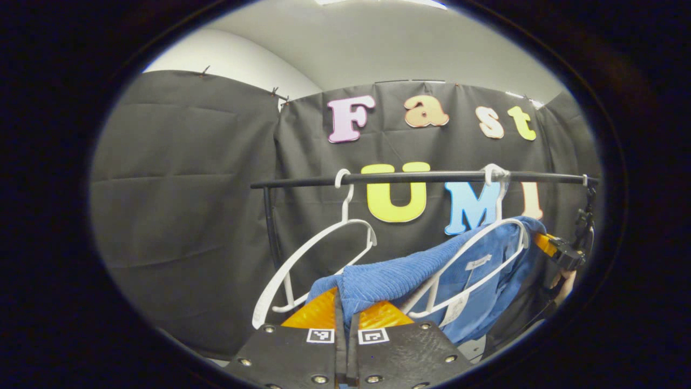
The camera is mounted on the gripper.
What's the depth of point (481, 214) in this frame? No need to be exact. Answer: approximately 0.69 m
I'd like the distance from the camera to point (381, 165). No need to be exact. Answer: approximately 0.86 m
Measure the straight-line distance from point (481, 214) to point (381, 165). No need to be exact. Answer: approximately 0.63 m
